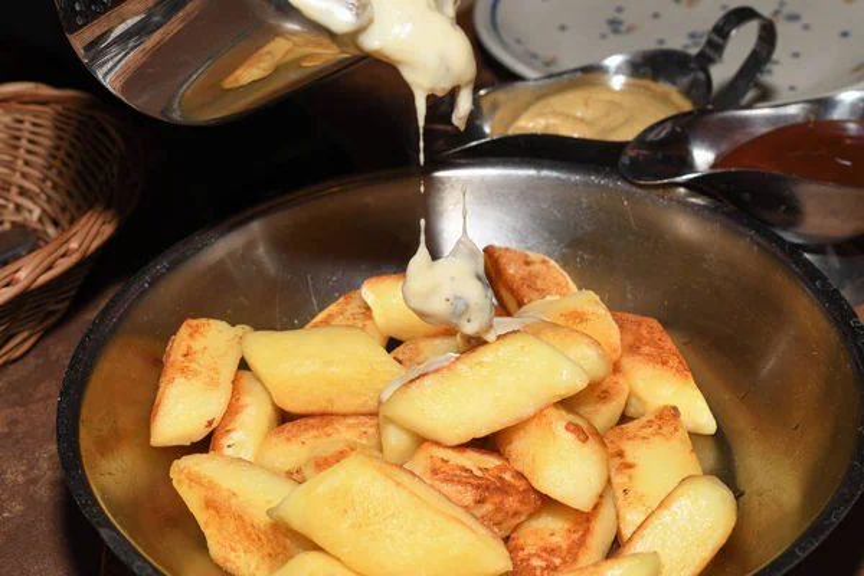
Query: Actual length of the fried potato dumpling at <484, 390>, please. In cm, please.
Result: Roughly 6 centimetres at its longest.
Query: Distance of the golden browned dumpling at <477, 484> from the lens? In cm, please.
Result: Its depth is about 41 centimetres.
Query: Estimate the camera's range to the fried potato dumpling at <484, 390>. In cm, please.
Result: About 42 centimetres from the camera.
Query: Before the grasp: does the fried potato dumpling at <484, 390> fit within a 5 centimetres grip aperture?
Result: Yes.
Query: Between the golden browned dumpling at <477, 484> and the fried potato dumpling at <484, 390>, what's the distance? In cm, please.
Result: About 3 centimetres apart.
